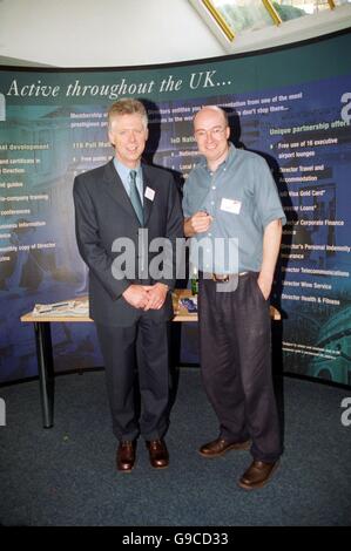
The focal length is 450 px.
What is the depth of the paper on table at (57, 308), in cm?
279.5
